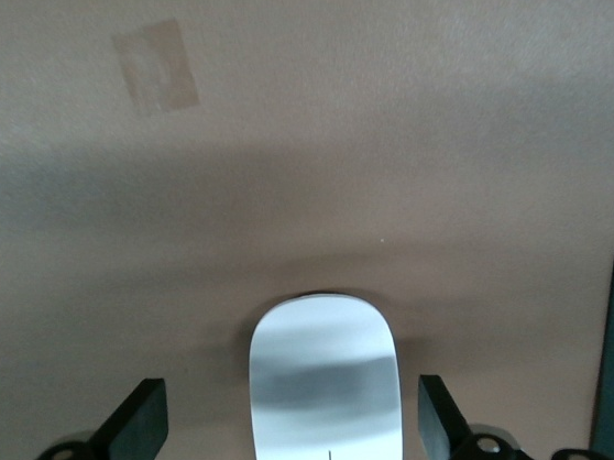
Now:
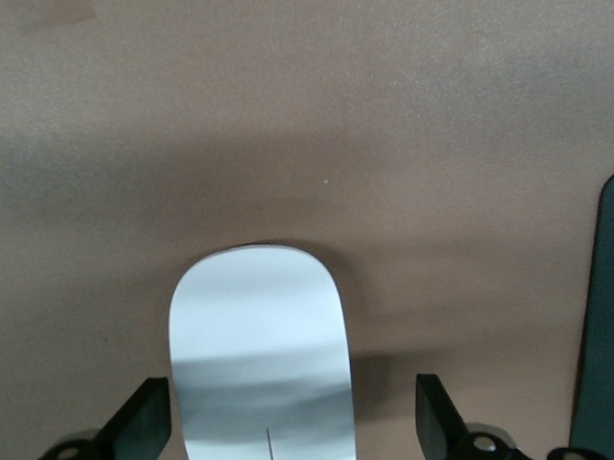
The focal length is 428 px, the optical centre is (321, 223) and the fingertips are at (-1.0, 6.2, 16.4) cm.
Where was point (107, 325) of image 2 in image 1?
[190, 356]
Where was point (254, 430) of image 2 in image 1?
[318, 451]
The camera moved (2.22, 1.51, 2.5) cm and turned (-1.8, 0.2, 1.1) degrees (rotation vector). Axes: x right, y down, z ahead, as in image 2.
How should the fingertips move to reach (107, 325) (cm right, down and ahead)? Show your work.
Same point in image 1: (190, 356)
Lens distortion: small
With the camera's turn undone = (190, 356) rotated by (1.8, -0.2, -1.1) degrees = (192, 344)
Disparity in x = 192 - 107 = 85 px
Pixels from centre = 192 - 321 = -129 px
Depth = (focal length * move right - pixels from centre * move ahead) / disparity = (428 * 2.22 - (-129) * 2.5) / 85 = (950.16 - (-322.5)) / 85 = 1272.66 / 85 = 15.0 cm
Right of the camera = (x - centre x) * depth / focal length = (107 - 321) * 15.0 / 428 = -7.5 cm
Down from the camera = (y - centre y) * depth / focal length = (325 - 223) * 15.0 / 428 = 3.6 cm
From the fingertips = (right, down, depth) - fingertips = (-7.5, 3.6, 15.0) - (-1.0, 6.2, 16.4) = (-6.5, -2.6, -1.4) cm
Would the fingertips close on that exact spot? no
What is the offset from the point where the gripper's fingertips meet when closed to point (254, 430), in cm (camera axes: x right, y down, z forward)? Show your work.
Same point in image 1: (318, 451)
Lens distortion: small
With the camera's turn undone = (318, 451) rotated by (1.8, -0.2, -1.1) degrees = (321, 434)
Disparity in x = 321 - 254 = 67 px
Pixels from centre = 321 - 321 = 0 px
Depth = (focal length * move right - pixels from centre * move ahead) / disparity = (428 * 2.22 - 0 * 2.5) / 67 = (950.16 - 0) / 67 = 950.16 / 67 = 14.2 cm
Right of the camera = (x - centre x) * depth / focal length = (254 - 321) * 14.2 / 428 = -2.2 cm
Down from the camera = (y - centre y) * depth / focal length = (430 - 223) * 14.2 / 428 = 6.9 cm
From the fingertips = (right, down, depth) - fingertips = (-2.2, 6.9, 14.2) - (-1.0, 6.2, 16.4) = (-1.2, 0.7, -2.2) cm
Would the fingertips close on that exact spot? yes
